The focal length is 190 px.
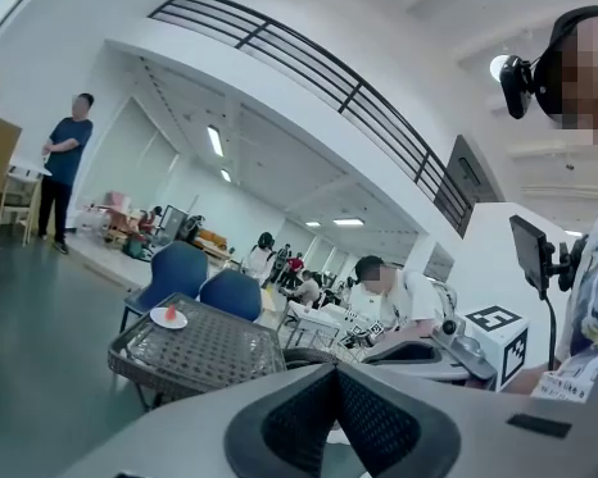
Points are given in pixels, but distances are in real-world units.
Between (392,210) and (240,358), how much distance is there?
342.1cm

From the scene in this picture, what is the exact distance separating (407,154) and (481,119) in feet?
6.562

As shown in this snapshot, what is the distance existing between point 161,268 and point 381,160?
2.659 m

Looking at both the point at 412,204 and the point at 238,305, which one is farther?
the point at 412,204

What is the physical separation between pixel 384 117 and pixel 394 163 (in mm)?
816

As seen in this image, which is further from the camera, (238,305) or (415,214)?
(415,214)

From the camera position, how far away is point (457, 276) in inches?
110.22

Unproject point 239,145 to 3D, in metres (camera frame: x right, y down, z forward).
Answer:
(-1.291, -2.002, 4.046)

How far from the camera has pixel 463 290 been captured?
258.9 centimetres

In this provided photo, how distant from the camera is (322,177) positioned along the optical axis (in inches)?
143.59

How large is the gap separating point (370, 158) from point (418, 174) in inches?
44.14

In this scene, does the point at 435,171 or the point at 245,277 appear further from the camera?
the point at 435,171

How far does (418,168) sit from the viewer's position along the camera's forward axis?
109.99 inches

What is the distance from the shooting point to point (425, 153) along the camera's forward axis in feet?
9.259

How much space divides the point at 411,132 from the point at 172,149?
6096mm

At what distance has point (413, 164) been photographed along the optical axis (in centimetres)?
278.9

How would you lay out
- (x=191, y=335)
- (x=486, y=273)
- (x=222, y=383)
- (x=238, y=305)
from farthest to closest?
(x=486, y=273) > (x=238, y=305) > (x=191, y=335) > (x=222, y=383)

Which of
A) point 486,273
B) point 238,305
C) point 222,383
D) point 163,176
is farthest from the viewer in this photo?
point 163,176

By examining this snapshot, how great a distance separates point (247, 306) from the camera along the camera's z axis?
1.373 meters

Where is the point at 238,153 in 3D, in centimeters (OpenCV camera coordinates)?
(-143.9, -201.5, 446.3)

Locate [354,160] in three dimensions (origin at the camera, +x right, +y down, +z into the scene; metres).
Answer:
(0.660, -0.983, 2.293)

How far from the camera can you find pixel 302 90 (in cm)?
205.1

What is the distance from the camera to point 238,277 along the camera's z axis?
1.428 meters
